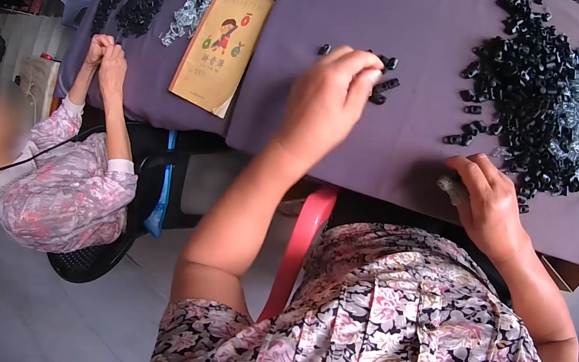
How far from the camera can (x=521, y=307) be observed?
0.779 feet

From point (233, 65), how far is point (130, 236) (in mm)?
470

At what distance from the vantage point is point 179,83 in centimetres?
46.9

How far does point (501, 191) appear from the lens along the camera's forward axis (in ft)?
0.734

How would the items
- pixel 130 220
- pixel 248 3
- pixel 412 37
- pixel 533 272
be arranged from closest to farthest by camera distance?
pixel 533 272 → pixel 412 37 → pixel 248 3 → pixel 130 220

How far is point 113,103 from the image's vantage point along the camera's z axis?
0.530 m

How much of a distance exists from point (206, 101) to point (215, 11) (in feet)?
0.563

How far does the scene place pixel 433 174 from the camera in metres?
0.307

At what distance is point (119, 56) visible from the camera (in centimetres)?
52.2

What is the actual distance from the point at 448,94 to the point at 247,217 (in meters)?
0.277

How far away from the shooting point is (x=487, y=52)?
265 mm

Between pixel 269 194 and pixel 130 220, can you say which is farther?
pixel 130 220

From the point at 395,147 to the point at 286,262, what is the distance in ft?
0.778

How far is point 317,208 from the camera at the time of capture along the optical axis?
42.4 cm

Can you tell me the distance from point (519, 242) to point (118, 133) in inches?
28.34

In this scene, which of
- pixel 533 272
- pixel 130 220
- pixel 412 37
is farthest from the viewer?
pixel 130 220

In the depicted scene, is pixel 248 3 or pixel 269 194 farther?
pixel 248 3

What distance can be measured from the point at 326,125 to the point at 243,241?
16.0cm

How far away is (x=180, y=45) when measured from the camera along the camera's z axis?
483 mm

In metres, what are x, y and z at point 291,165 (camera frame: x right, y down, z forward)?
(0.002, -0.015, 0.277)

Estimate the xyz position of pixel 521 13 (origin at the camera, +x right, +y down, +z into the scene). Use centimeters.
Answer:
(29.7, -23.5, 23.7)

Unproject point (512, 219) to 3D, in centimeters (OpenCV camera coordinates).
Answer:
(23.3, 4.2, 23.2)
